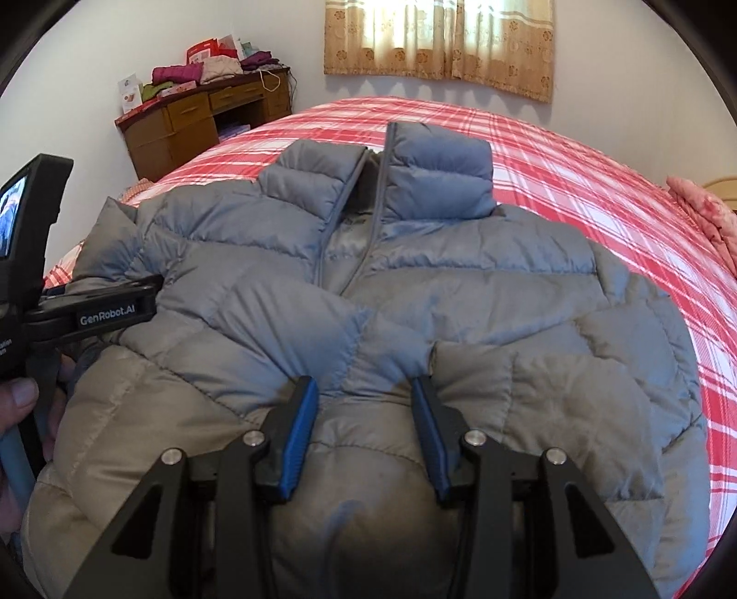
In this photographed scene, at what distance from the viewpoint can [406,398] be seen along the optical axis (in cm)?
11.2

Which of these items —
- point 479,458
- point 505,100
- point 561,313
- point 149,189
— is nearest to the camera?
point 479,458

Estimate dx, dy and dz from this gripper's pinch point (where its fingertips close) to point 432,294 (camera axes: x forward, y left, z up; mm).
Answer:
(8, -36, 47)

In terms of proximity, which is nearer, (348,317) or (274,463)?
(274,463)

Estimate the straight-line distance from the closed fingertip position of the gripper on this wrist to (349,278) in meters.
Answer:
0.07

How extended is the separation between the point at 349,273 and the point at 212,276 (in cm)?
8.2

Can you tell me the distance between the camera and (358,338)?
0.405 feet

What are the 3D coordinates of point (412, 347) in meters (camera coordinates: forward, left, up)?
(0.118, -0.023, -0.014)

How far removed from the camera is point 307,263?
0.577 feet

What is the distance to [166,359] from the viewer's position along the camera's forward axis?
10.7cm

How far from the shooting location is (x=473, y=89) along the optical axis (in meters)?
1.33

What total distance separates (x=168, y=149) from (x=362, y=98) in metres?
1.10

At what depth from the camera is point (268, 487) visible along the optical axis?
5.9cm

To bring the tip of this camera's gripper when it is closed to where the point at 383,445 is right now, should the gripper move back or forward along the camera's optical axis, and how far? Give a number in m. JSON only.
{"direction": "back", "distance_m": 0.036}

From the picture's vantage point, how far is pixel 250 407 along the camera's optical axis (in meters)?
0.10

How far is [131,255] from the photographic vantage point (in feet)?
0.52

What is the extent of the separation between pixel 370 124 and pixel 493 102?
64.40 inches

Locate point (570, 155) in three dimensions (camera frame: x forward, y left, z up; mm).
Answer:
(460, -523, 392)

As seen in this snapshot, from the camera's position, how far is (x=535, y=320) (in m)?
0.12

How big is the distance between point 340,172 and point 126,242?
0.18 meters

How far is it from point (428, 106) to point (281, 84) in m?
1.61

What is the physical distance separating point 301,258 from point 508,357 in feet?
0.45

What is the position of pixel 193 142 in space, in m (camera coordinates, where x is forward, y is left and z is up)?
(1.196, 0.952, 0.997)

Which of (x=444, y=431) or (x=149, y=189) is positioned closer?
(x=444, y=431)

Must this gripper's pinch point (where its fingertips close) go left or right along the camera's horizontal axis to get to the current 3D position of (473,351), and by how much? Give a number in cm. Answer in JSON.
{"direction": "right", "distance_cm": 4.6}

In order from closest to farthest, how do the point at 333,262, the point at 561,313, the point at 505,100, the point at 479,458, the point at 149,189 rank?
the point at 479,458 < the point at 561,313 < the point at 333,262 < the point at 149,189 < the point at 505,100

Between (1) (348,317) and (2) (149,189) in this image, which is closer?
(1) (348,317)
